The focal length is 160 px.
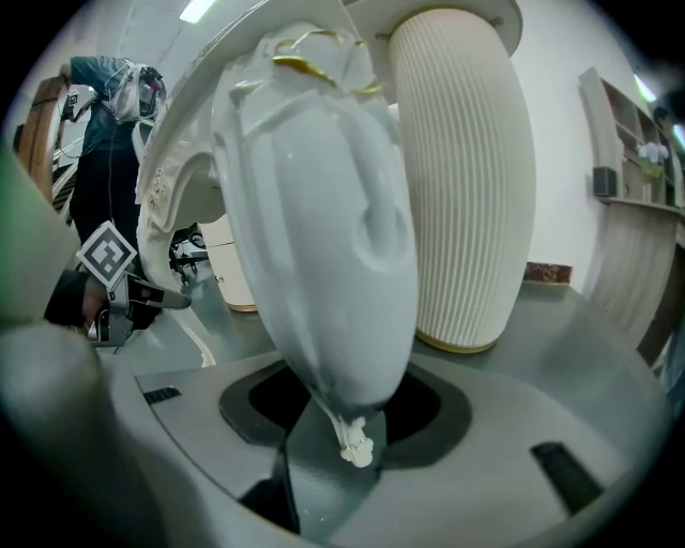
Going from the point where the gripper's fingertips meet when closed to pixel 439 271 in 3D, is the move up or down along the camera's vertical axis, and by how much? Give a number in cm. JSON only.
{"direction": "up", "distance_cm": 5.3}

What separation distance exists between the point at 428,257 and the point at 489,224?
9.5 centimetres

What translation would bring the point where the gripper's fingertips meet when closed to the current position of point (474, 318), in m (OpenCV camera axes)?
(0.206, 0.018, 0.095)

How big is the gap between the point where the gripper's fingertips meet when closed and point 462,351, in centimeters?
26.0

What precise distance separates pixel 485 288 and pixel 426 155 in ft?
0.645

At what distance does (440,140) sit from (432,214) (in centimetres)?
9.8

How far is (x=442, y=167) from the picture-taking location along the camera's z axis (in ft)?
0.537

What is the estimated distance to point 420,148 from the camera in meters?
0.174

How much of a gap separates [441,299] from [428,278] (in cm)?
3.8

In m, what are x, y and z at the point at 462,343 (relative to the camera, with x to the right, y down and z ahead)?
(0.199, 0.120, 0.222)

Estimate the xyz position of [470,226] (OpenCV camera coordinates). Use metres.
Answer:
(0.159, -0.057, 0.169)

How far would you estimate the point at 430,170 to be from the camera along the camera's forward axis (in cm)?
17.6

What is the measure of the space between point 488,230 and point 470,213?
0.105ft

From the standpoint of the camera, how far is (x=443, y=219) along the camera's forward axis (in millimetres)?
190

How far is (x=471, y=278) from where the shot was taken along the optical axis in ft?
0.621

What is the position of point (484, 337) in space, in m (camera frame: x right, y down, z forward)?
(0.231, 0.109, 0.205)

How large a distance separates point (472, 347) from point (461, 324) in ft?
0.188

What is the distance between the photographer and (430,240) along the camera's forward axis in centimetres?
21.4

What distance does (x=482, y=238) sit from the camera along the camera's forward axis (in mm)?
165

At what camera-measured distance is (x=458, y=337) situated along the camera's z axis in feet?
0.731

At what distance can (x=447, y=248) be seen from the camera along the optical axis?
199mm
